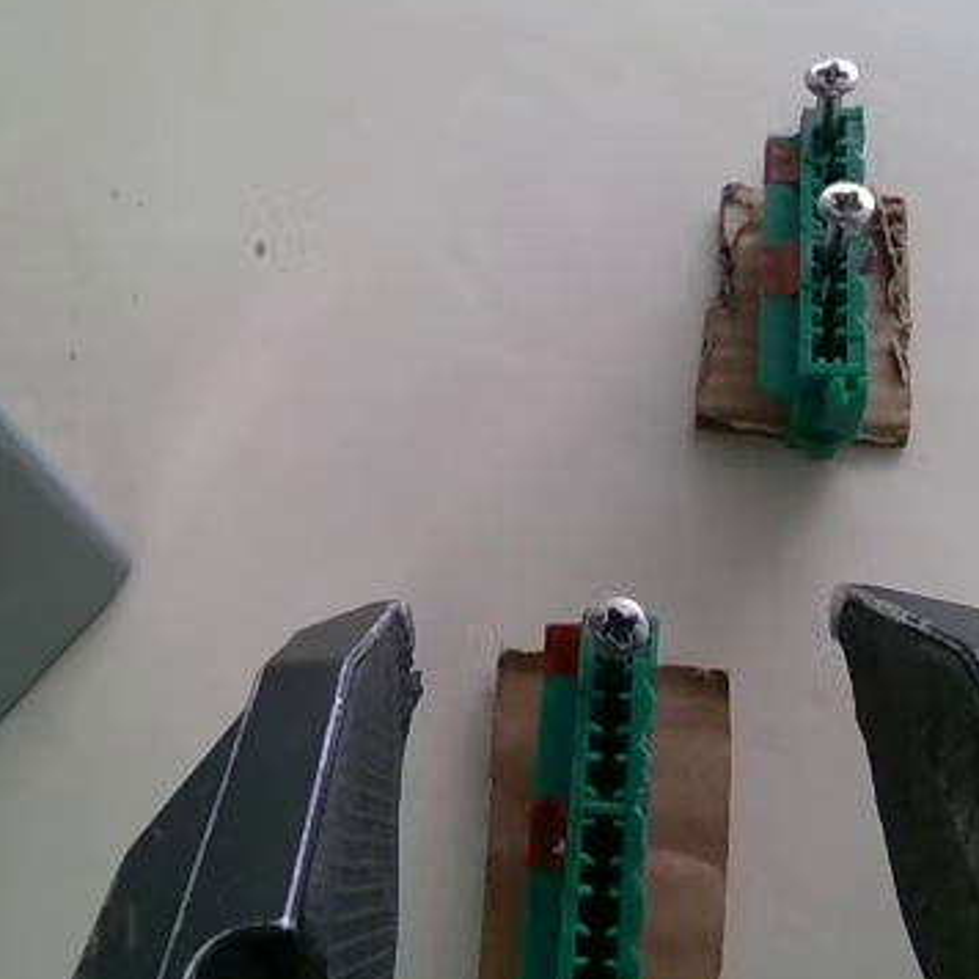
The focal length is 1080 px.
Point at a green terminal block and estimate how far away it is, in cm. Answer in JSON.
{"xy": [812, 290], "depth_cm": 13.1}
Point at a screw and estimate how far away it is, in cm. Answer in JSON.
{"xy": [617, 622], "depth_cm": 11.2}
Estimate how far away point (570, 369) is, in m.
0.147
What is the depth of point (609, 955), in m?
0.105
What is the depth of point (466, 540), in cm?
13.8
